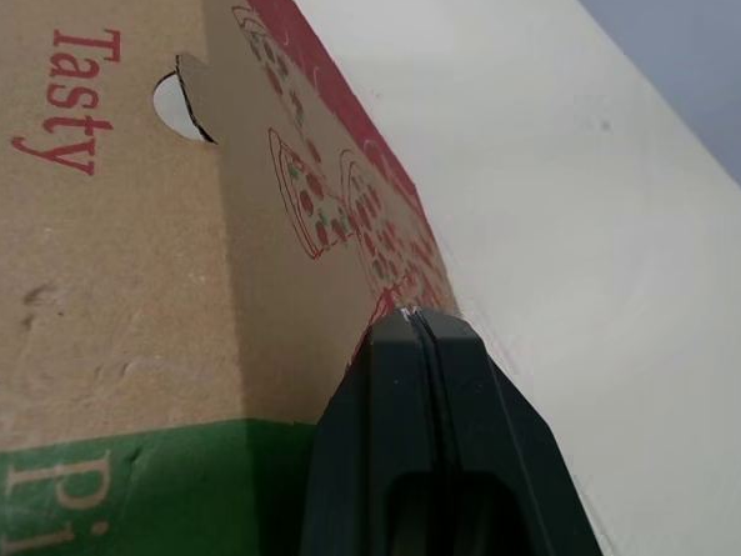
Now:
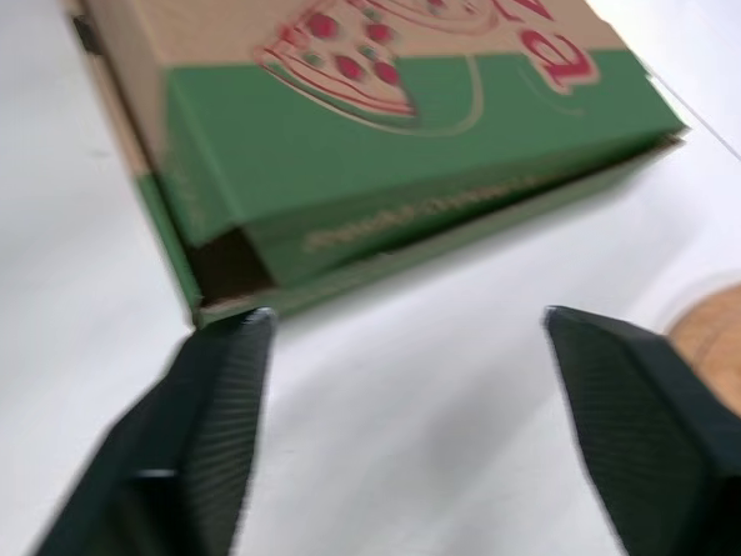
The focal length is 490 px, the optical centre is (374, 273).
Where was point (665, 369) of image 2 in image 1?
on the gripper
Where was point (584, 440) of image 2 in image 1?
on the gripper
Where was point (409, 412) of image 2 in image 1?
out of view
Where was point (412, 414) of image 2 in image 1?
out of view
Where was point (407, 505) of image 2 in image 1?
out of view
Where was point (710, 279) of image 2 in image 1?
out of view
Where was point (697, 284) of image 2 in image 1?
out of view
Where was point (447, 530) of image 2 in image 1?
out of view
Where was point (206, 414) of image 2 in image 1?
on the gripper
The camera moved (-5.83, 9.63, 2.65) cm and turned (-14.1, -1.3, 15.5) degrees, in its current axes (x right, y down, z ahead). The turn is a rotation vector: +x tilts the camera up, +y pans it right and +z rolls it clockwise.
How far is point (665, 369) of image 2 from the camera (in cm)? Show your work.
In image 1: it moves with the camera, so can't triangulate
Estimated depth ≈ 6.8 cm
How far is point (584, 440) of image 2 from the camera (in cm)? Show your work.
In image 1: it moves with the camera, so can't triangulate
Estimated depth ≈ 8.8 cm
